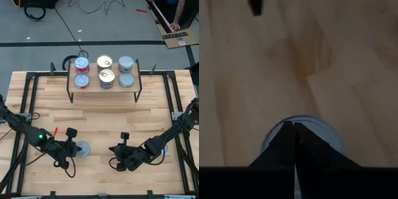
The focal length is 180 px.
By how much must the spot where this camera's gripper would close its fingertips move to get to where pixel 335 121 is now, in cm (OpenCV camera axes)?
(4.4, 0.5, 10.5)

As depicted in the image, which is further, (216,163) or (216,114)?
(216,114)

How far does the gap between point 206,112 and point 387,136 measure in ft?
0.79

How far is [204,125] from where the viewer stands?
9.91 inches

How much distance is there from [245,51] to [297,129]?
0.23 m

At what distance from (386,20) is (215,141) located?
28.2 centimetres

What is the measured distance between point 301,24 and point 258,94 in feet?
0.42

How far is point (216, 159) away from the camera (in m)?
0.23

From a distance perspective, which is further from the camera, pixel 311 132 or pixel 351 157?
pixel 351 157

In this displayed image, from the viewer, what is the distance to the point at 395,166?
7.33 inches

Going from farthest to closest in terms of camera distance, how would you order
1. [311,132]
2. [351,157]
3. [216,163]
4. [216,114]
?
[216,114], [216,163], [351,157], [311,132]

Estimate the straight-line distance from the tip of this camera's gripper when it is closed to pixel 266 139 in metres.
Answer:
0.13

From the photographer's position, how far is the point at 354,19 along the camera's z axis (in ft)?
0.85

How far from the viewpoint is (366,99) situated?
0.709 feet

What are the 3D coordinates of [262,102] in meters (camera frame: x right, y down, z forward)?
(-0.050, 0.004, 0.244)

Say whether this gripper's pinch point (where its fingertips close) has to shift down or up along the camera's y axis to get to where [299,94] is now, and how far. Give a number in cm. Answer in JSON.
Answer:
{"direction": "up", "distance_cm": 2.6}

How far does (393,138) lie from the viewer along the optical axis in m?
0.20

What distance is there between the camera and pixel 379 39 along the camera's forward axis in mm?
241

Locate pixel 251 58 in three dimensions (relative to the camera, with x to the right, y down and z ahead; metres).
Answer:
(-0.074, -0.064, 0.277)

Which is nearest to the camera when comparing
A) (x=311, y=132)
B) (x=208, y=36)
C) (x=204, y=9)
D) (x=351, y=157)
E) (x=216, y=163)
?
(x=311, y=132)

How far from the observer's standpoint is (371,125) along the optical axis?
20.5cm

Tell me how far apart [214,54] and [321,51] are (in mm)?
185

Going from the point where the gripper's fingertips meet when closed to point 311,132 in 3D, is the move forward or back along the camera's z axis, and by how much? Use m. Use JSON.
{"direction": "back", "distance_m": 0.019}

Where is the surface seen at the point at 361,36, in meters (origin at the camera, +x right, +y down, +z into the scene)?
(0.083, -0.084, 0.248)

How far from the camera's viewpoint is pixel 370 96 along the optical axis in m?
0.22

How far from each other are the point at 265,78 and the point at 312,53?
7.5cm

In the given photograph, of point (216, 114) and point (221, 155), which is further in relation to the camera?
point (216, 114)
